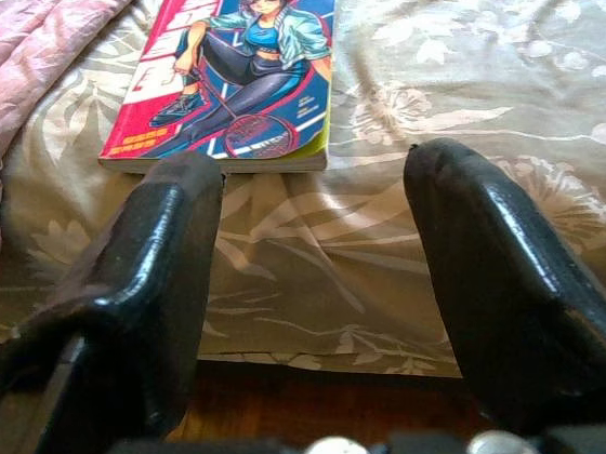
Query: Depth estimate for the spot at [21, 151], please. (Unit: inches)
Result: 11.7in
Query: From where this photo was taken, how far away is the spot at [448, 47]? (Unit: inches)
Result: 13.3in
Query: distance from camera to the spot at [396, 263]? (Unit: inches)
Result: 11.5in
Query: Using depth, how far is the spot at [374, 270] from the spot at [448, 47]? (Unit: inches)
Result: 7.5in
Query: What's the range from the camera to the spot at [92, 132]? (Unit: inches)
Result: 12.0in
